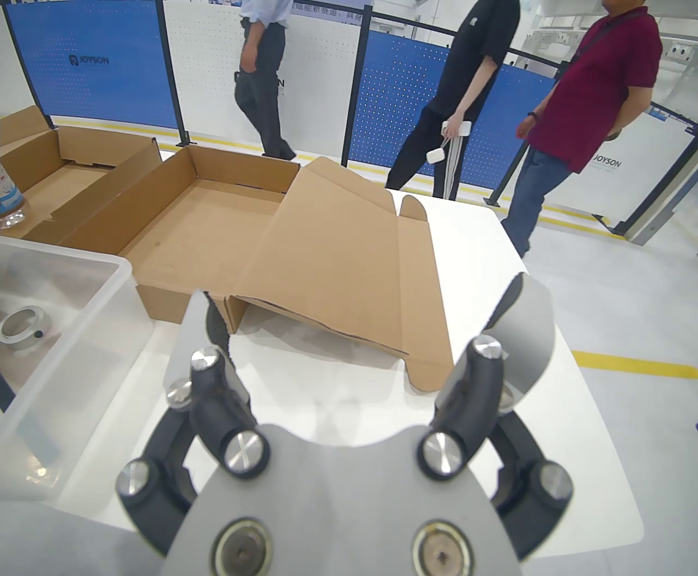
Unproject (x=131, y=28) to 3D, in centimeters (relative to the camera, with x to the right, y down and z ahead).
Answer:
(-164.1, -188.1, 173.2)

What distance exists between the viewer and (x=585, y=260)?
2.01 meters

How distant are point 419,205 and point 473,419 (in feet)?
1.65

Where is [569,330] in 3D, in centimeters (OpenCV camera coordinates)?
(130.0, 31.5, 147.6)

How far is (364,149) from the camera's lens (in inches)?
90.48

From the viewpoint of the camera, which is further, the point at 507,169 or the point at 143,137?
the point at 507,169

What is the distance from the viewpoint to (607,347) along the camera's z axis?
1.43 m

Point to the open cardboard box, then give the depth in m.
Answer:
[217, 217], 0.433 m

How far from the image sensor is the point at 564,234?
2.24 m

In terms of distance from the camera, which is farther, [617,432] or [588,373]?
[588,373]

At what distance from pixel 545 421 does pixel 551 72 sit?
259.7cm

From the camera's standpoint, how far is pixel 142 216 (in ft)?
1.25

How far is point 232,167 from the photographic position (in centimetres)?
48.4

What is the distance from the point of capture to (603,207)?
2395 millimetres

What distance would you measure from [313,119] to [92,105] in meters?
2.07

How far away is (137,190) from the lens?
366 millimetres

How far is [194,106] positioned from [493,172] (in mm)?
2702

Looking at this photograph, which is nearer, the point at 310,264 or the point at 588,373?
the point at 310,264
